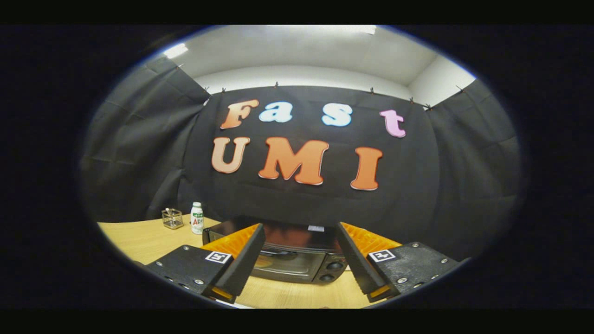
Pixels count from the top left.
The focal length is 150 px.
Point <428, 183> has a depth from the camera of 777 mm.
In this photo, of point <355, 262> and point <346, 208>, the one closer to the camera is point <355, 262>.
Measured point to point, point <265, 106> and point <343, 162> are 689 mm apart.
Point <265, 106> has a depth from the camera of 952 mm.
Point <363, 191> has a depth from the camera of 832 mm.
Going straight from point <346, 208> to point <428, 183> covers 647 mm.
Going straight from point <355, 262> to point <363, 191> covers 815 mm.
